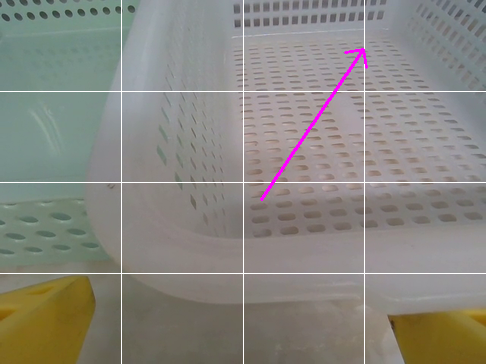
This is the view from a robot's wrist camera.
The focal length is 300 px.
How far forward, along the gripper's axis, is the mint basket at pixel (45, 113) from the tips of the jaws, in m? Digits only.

0.192

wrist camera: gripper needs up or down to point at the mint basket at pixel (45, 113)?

up

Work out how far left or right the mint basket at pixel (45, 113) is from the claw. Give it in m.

left by 0.173

